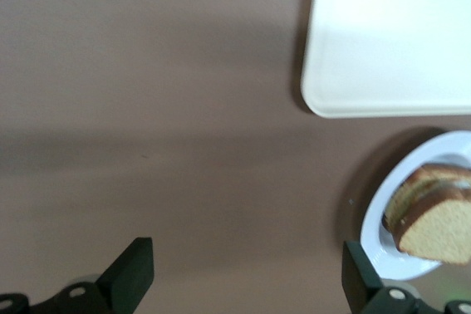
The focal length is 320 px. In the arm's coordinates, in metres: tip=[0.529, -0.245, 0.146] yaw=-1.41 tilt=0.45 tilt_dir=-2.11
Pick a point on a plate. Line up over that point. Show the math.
Plate: pixel (463, 149)
Going straight down, the gripper lands at: (199, 149)
Offset right in the picture ≈ 0.310 m
Offset up in the picture ≈ -0.043 m
Picture right, in the arm's axes = (cos(yaw), sin(yaw)) = (cos(-1.41), sin(-1.41)) = (0.160, -0.987)
Picture up, in the arm's axes = (-sin(yaw), cos(yaw)) = (0.987, 0.160)
Move = offset right * picture right + offset up * picture up = 0.310 * (0.160, -0.987) + (-0.043) * (0.987, 0.160) = (0.007, -0.313) m
Goal = tip + move = (0.529, -0.245) + (0.007, -0.313) = (0.536, -0.558) m
Length of the move = sqrt(0.007^2 + (-0.313)^2) = 0.313 m
Lined up to begin with (within 0.02 m)? 0.313 >= 0.02, so no
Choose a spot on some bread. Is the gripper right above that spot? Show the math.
Bread: pixel (453, 222)
Going straight down, the gripper lands at: (199, 149)
Offset right in the picture ≈ 0.265 m
Offset up in the picture ≈ -0.111 m
Picture right, in the arm's axes = (cos(yaw), sin(yaw)) = (cos(-1.41), sin(-1.41)) = (0.160, -0.987)
Picture up, in the arm's axes = (-sin(yaw), cos(yaw)) = (0.987, 0.160)
Move = offset right * picture right + offset up * picture up = 0.265 * (0.160, -0.987) + (-0.111) * (0.987, 0.160) = (-0.067, -0.279) m
Goal = tip + move = (0.529, -0.245) + (-0.067, -0.279) = (0.462, -0.524) m
Length of the move = sqrt((-0.067)^2 + (-0.279)^2) = 0.287 m
Lined up (within 0.02 m)? 0.287 >= 0.02, so no
